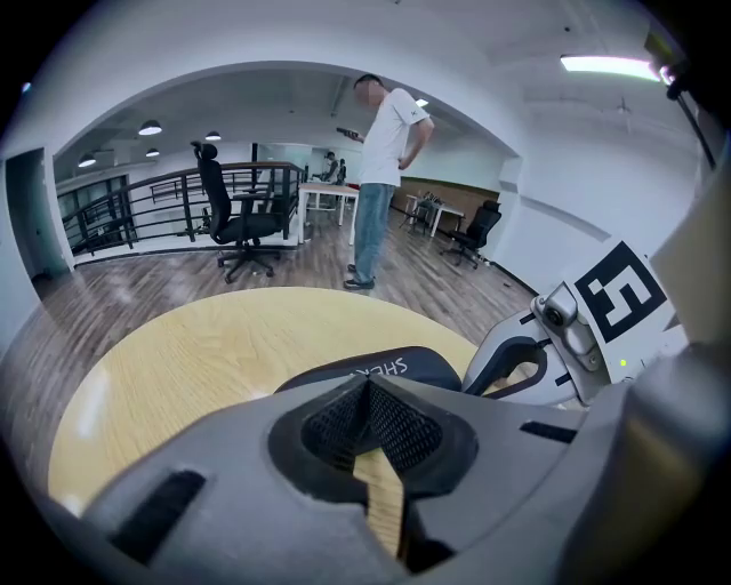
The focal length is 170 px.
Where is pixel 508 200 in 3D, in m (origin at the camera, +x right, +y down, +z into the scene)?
(2.953, -1.864, 2.745)

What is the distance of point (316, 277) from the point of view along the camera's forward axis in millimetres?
1624

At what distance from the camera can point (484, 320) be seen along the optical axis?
62.30 inches

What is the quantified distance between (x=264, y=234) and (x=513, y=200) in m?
4.322

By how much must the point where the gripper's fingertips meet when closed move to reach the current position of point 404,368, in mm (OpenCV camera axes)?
(22, 8, 18)

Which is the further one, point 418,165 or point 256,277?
point 418,165

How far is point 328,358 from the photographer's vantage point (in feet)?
0.578

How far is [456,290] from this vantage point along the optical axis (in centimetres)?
197.6

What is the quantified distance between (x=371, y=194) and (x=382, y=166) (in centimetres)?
25.1

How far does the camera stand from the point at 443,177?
4.037 meters

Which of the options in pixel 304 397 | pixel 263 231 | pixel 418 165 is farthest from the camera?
pixel 418 165

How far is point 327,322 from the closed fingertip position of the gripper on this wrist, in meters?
0.123

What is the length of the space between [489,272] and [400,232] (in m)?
2.004

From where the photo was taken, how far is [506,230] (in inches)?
115.04

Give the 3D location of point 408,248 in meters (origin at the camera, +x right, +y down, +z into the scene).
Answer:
(0.719, -0.718, 2.884)

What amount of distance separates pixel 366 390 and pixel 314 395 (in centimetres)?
3.1

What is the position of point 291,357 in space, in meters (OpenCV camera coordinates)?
(-0.079, 0.071, 0.167)

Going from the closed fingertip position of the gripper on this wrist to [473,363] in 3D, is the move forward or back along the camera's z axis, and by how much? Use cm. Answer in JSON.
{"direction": "forward", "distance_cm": 3.9}

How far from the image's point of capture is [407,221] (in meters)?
4.681

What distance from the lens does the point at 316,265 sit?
5.920ft

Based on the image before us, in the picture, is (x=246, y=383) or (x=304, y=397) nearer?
(x=304, y=397)

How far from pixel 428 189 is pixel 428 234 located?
67.14 inches

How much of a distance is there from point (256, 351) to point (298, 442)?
152 millimetres

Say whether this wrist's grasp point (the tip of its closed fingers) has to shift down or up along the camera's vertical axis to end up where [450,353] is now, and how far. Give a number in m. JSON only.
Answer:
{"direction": "down", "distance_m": 0.032}

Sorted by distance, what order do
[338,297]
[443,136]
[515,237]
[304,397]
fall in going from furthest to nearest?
[443,136], [515,237], [338,297], [304,397]

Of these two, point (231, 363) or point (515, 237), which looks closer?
point (231, 363)

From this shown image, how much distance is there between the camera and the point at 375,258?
150.0 cm
